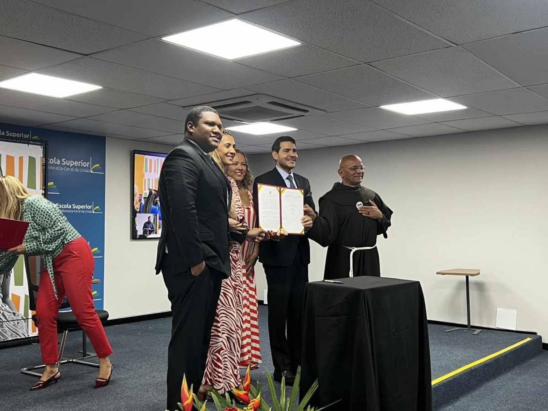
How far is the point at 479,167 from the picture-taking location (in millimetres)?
6422

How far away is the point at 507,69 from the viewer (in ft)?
12.6

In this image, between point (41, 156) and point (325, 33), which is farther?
point (41, 156)

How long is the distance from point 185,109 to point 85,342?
2.12 m

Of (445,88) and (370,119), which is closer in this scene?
(445,88)

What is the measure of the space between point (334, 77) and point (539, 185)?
3133 millimetres

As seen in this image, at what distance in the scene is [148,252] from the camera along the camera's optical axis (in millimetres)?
7074

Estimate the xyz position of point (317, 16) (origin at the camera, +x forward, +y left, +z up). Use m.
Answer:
(2.84, -0.21, 0.93)

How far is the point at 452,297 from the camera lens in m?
6.59

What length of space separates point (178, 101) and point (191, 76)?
0.81 metres

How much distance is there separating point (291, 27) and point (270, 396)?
6.95 feet

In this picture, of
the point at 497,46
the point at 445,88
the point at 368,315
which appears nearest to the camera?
the point at 368,315

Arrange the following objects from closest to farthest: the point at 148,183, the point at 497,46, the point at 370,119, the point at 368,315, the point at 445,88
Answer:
the point at 368,315
the point at 497,46
the point at 445,88
the point at 370,119
the point at 148,183

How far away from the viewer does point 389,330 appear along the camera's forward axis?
2424mm

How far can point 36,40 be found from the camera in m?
3.19

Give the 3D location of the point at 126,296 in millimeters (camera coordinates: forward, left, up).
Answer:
(6812, 1733, -1072)

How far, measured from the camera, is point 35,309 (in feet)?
13.4

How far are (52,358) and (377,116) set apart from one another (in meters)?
3.48

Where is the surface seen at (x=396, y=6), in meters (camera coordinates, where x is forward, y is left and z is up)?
(2.72, -0.57, 0.93)

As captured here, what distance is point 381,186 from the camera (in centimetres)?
727

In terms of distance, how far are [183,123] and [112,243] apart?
1855mm

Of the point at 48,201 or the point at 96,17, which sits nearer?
the point at 96,17

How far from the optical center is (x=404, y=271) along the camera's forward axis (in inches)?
277
